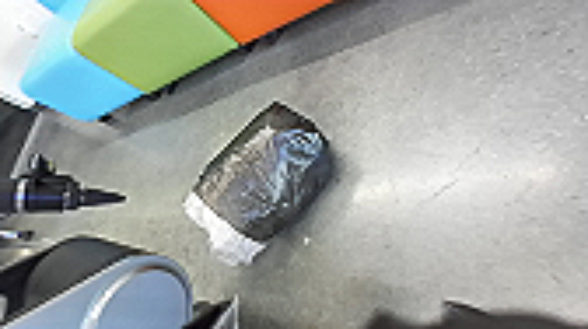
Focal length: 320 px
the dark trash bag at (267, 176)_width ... 29.3cm
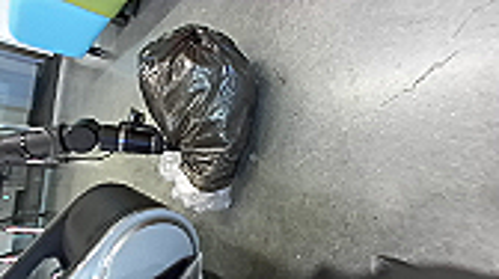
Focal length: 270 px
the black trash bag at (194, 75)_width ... 19.9cm
